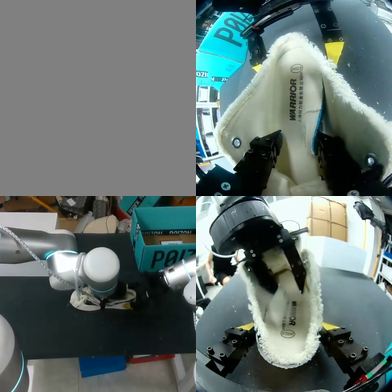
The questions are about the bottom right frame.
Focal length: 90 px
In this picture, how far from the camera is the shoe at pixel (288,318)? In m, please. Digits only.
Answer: 0.115
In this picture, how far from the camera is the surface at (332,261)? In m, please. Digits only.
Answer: 0.354
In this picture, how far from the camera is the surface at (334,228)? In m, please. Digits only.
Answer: 1.050
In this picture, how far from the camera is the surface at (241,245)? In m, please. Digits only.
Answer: 0.078
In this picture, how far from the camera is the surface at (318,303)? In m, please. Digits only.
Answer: 0.088
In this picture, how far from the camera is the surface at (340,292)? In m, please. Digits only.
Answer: 0.210
